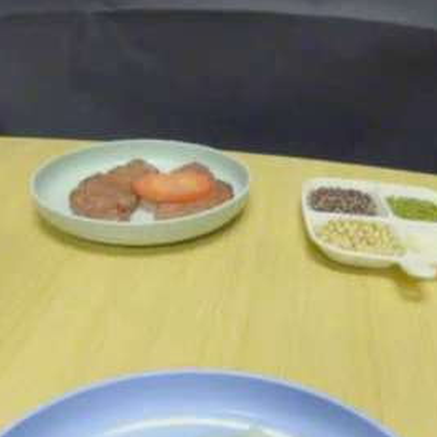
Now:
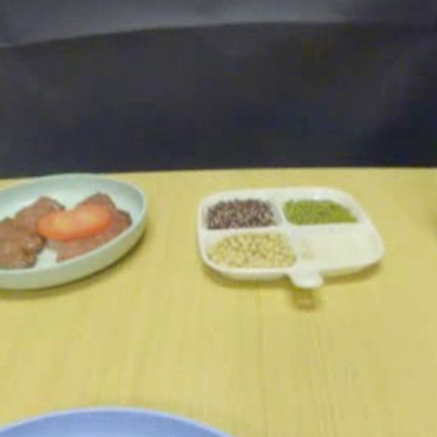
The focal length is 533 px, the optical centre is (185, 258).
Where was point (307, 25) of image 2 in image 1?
[417, 29]
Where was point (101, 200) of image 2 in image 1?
[199, 169]
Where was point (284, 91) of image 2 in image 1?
[386, 91]
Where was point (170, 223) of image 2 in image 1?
[271, 201]
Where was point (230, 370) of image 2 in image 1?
[341, 349]
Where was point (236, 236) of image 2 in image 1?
[342, 221]
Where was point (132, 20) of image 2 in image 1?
[246, 0]
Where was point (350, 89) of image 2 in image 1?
out of view
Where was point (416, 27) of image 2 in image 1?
out of view
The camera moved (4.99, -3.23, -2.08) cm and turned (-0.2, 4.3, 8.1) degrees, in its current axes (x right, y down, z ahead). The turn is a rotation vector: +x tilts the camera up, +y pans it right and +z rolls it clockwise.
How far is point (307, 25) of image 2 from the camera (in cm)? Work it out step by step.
In image 1: (417, 29)
Lens distortion: too large to triangulate
Depth ≈ 65.4 cm
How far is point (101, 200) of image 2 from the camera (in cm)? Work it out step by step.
In image 1: (199, 169)
Lens distortion: too large to triangulate
Depth ≈ 53.9 cm
